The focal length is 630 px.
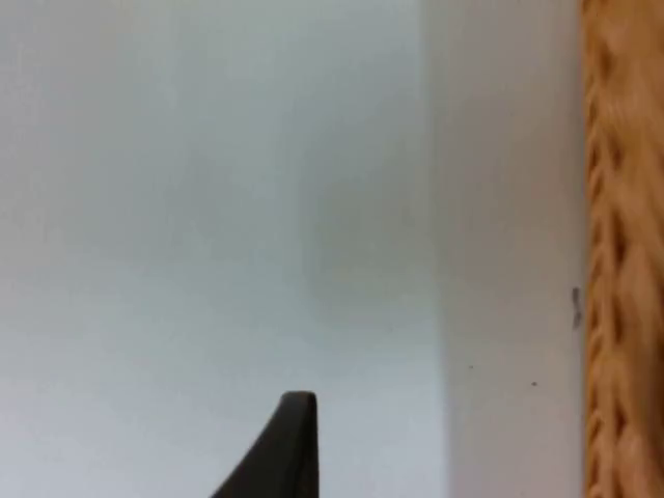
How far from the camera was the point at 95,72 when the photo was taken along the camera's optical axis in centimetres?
17.3

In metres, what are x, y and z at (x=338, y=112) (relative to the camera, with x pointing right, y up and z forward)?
(0.001, 0.043, 0.185)

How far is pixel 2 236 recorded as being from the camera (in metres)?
0.17

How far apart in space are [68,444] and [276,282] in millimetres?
74

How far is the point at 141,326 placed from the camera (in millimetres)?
183

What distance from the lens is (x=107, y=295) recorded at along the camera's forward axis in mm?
180

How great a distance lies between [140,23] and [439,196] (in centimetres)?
9.7

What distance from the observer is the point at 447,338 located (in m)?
0.20

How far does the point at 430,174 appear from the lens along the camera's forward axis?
191 millimetres

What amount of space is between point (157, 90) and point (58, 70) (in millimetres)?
26

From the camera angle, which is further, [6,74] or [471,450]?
[471,450]

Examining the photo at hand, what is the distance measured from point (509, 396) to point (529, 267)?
42 mm

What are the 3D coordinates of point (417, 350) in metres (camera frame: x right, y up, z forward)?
(0.025, -0.028, 0.197)

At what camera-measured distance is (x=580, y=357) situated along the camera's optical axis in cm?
20.1

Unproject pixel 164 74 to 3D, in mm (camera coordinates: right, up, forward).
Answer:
(-47, 51, 176)

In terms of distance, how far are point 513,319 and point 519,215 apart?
0.03 metres

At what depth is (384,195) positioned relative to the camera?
0.623ft

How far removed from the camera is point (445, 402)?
200 millimetres

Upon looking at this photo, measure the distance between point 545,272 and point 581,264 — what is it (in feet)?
0.04
